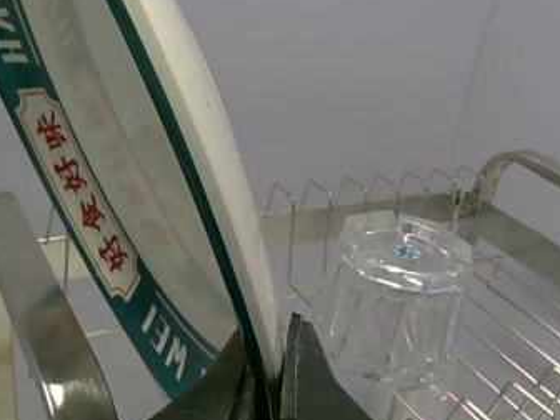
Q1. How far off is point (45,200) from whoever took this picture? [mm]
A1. 459 mm from the camera.

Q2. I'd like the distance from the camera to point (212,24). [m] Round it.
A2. 0.48 m or so.

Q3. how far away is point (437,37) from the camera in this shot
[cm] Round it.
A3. The depth is 59 cm.

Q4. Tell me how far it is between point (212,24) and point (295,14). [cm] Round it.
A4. It comes to 7 cm.

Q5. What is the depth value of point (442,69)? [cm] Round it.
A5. It's 61 cm away.

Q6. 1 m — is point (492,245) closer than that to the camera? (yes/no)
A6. Yes

